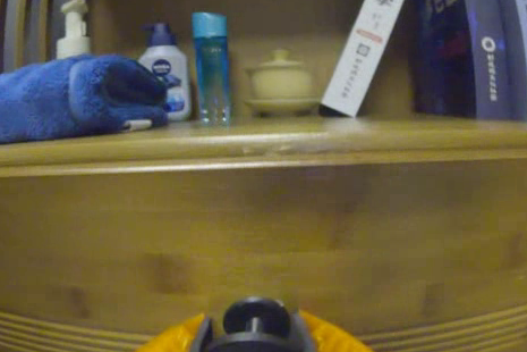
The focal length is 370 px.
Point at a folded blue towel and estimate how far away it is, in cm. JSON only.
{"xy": [41, 99], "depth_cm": 19.4}
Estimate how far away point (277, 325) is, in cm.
13.7
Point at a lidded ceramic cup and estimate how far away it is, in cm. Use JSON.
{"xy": [281, 82], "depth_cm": 37.3}
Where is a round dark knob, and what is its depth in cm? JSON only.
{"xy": [254, 349], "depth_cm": 11.0}
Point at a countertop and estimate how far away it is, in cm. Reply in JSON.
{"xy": [268, 139], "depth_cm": 14.8}
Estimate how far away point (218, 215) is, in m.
0.14
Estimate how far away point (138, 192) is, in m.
0.14
